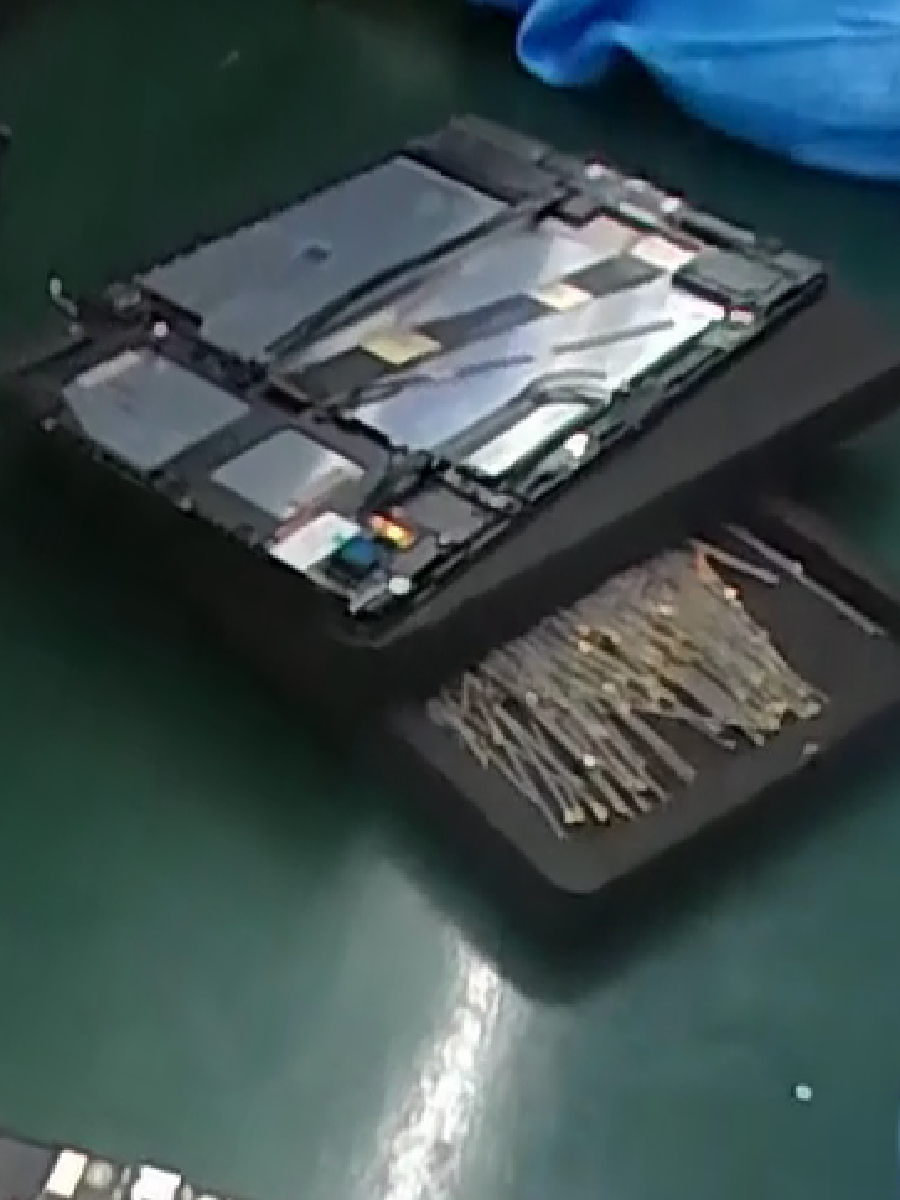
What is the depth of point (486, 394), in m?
0.460
